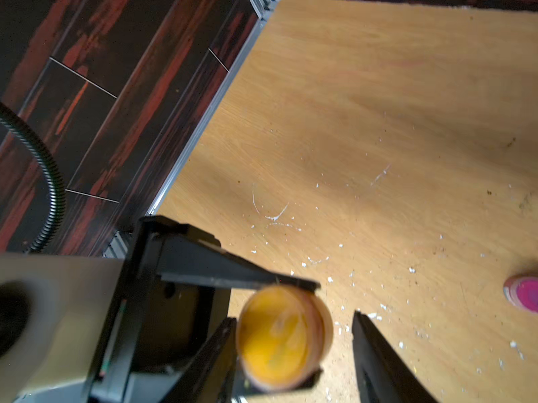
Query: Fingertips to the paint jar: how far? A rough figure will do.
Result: The fingertips are 16 mm from the paint jar.
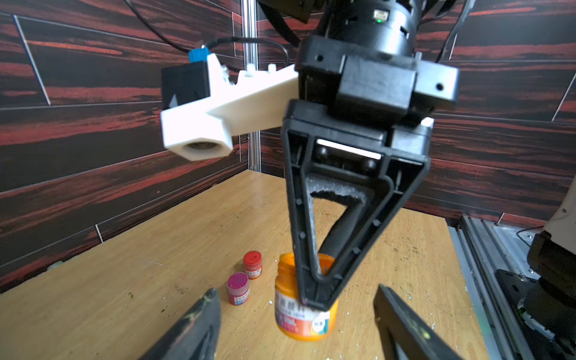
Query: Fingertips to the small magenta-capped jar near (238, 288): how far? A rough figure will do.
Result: The fingertips are 249 mm from the small magenta-capped jar near (238, 288).
